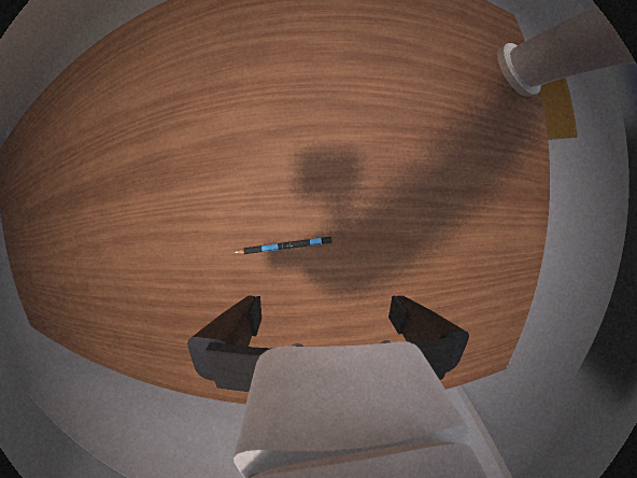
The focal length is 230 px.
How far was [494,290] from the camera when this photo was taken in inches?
10.95

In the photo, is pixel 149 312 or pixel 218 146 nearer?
pixel 218 146

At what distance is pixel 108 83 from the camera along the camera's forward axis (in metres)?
0.199

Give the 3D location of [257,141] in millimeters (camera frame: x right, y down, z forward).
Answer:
(-66, -108, 234)

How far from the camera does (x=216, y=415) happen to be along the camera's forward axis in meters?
0.472

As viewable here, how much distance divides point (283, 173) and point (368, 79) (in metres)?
0.150

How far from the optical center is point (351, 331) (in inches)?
11.32

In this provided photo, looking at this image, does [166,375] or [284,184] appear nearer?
[284,184]

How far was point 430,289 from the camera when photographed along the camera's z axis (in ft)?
0.902

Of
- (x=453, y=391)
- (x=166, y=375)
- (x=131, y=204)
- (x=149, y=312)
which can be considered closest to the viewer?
(x=131, y=204)

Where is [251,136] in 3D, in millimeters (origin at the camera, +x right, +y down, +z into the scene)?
(-74, -115, 233)

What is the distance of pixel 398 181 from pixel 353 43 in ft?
0.589

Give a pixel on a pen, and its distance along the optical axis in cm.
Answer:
(285, 245), 25.4 cm

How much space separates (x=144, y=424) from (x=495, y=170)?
965 millimetres

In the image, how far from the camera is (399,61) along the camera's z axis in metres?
0.211

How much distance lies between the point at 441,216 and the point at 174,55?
0.413 m

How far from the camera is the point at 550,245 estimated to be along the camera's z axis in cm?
114.2

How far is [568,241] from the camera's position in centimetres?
113.5
